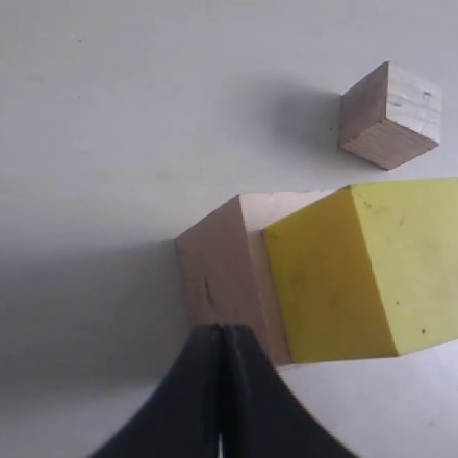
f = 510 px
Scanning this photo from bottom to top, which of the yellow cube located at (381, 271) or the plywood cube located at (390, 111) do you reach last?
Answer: The plywood cube.
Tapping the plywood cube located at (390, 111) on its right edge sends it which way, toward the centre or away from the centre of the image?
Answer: Toward the centre.
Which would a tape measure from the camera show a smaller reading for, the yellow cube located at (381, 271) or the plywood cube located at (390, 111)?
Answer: The yellow cube.
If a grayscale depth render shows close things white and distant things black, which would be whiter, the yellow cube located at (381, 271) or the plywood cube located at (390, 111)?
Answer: The yellow cube.
